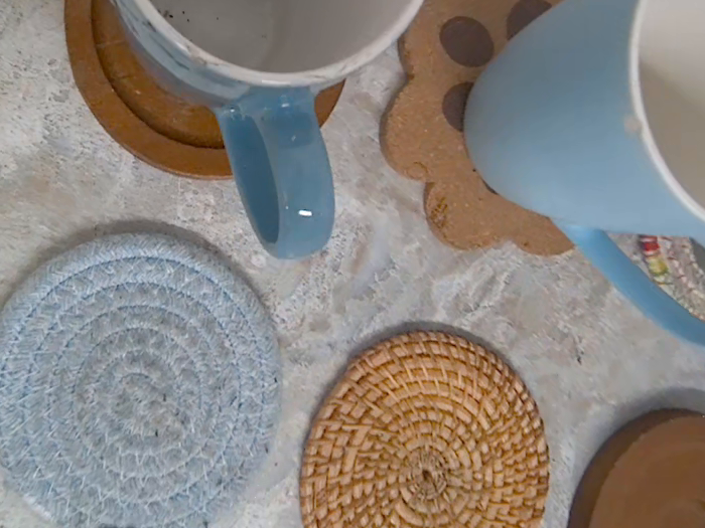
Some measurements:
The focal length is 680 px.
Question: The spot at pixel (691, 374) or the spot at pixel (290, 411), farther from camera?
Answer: the spot at pixel (691, 374)

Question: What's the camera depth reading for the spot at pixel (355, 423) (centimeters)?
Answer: about 27.7 cm

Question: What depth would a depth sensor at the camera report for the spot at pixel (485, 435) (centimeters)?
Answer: about 29.8 cm

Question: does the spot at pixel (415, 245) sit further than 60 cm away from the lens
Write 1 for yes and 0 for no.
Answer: 0

